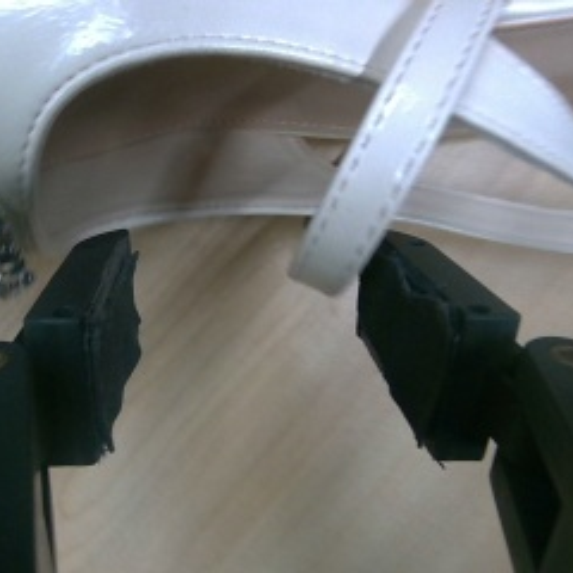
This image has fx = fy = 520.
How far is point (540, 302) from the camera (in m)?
0.156
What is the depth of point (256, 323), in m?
0.152
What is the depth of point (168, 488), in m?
0.155
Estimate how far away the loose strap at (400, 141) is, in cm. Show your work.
True size ≈ 1.1 cm
Endpoints: (363, 122), (429, 156)
Apparent size = √((429 − 363)² + (156 − 122)²) = 74 px
Distance = focal length × true size ÷ apparent size = 520 × 1.1 ÷ 74 = 7.7 cm
